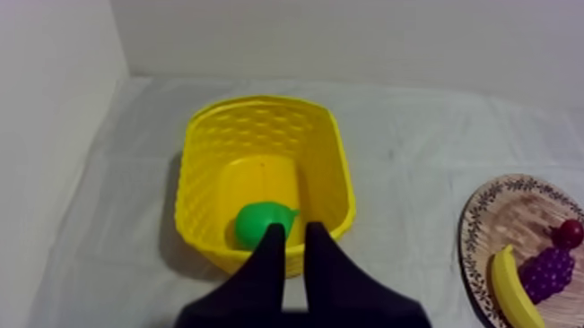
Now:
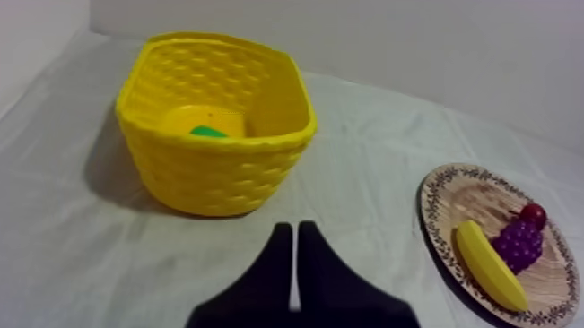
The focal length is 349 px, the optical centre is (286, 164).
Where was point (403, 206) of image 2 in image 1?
[444, 239]
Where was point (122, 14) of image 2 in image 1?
[158, 55]
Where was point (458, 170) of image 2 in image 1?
[503, 185]
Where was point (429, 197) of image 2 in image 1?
[470, 225]
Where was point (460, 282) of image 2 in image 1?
[488, 316]
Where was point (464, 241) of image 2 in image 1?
[496, 274]
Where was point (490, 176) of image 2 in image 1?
[535, 185]
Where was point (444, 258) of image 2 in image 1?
[476, 293]
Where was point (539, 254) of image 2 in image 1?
[568, 282]
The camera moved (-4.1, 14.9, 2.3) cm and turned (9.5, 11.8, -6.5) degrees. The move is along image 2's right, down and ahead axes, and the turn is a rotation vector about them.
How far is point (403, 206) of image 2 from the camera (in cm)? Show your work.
Match in image 1: (444, 239)
Lens distortion: too large to triangulate
Estimated depth ~ 44.4 cm
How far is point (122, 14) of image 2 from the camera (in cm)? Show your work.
Match in image 1: (158, 55)
Lens distortion: too large to triangulate
Estimated depth ~ 59.6 cm
